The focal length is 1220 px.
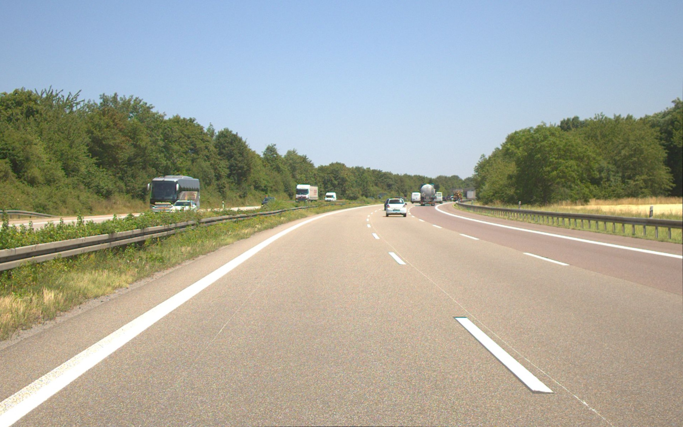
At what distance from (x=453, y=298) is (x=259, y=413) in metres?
10.0

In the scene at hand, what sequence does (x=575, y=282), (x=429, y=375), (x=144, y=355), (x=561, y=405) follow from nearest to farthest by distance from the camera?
(x=561, y=405)
(x=429, y=375)
(x=144, y=355)
(x=575, y=282)

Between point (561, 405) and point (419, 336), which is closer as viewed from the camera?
point (561, 405)

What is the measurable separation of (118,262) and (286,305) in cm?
897

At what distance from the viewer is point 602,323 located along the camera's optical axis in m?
15.0

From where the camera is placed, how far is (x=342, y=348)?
40.6ft

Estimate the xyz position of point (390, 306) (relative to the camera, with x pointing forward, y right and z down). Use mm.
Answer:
(17008, 718, 1349)

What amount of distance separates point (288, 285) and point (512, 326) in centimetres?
688

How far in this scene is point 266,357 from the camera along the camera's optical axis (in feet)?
38.0

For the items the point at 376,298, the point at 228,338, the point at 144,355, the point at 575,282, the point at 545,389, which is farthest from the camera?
the point at 575,282

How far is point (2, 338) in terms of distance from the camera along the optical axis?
13.0 metres

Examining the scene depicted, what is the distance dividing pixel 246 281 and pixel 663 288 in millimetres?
7242

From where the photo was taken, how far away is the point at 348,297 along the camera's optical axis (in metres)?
18.7

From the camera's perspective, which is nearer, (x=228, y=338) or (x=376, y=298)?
(x=228, y=338)

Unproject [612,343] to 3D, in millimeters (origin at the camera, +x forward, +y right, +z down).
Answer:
(12932, 2895, 1420)

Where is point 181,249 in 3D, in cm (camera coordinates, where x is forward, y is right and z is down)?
(3097, -401, 103)

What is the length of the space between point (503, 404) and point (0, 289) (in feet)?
30.5

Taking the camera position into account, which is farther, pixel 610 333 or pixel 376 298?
pixel 376 298

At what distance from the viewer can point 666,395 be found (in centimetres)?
954

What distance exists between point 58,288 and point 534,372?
8932 millimetres

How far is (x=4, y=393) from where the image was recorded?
945 cm

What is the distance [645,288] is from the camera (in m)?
21.0

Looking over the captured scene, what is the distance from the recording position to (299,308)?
654 inches
